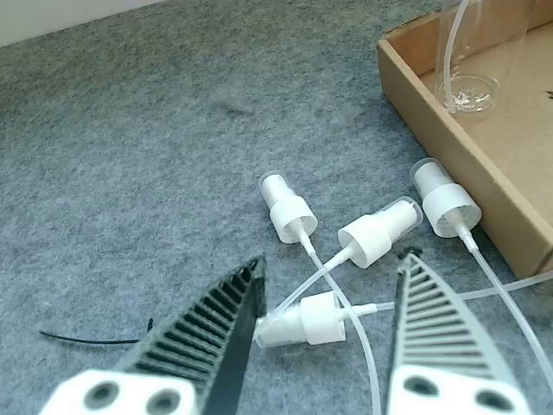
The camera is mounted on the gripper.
Who's farther from the camera here, the spot at pixel (352, 353) or the spot at pixel (431, 16)? Answer in a sentence.
My answer is the spot at pixel (431, 16).
Depth comparison between the spot at pixel (320, 35) and the spot at pixel (537, 315): which is farther? Answer in a sentence.
The spot at pixel (320, 35) is further.
please estimate depth for the spot at pixel (242, 184)
Answer in cm. Answer in a sentence.
It's 25.4 centimeters away.
distance from the spot at pixel (507, 344) to the spot at pixel (200, 360) in cm? Answer in a sentence.
I'd say 14.6 centimeters.
What's the camera's distance to the spot at pixel (507, 344) in cm? Tell me briefly.
About 17.1 centimeters.
Let me know the depth of the spot at pixel (200, 360). Answer in cm. Answer in a sentence.
It's about 8.9 centimeters away.
